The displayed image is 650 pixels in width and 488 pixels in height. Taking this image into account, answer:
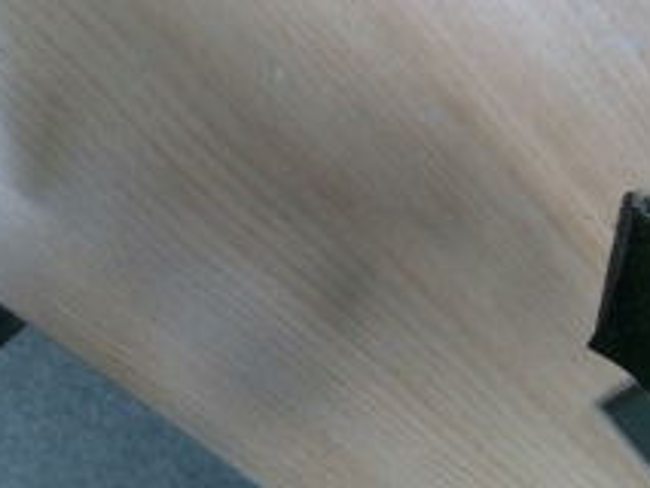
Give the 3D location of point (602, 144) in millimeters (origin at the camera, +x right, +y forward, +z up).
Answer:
(48, 122, 18)

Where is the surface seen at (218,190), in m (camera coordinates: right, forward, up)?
(-0.019, 0.114, 0.009)

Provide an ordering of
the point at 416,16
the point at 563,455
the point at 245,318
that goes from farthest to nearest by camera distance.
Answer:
1. the point at 563,455
2. the point at 245,318
3. the point at 416,16

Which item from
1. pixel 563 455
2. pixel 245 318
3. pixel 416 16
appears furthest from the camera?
pixel 563 455

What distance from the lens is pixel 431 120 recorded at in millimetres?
115

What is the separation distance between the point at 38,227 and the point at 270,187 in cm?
4.1

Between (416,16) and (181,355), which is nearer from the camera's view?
(416,16)

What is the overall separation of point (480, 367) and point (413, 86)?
60 millimetres

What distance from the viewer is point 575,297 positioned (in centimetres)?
13.6

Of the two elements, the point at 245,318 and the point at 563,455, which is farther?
the point at 563,455

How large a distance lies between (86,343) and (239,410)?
0.111 ft

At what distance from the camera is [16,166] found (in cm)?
10.6

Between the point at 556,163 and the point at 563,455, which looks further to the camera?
the point at 563,455

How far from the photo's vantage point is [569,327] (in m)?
0.139

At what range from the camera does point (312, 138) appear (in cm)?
11.3

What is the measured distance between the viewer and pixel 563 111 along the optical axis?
118 millimetres

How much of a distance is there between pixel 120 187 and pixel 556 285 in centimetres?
8.4

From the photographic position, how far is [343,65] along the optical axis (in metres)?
0.108

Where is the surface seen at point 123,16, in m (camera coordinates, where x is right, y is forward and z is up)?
(-0.031, 0.098, 0.035)

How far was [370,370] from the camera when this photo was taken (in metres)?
0.136

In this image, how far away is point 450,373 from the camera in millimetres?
139
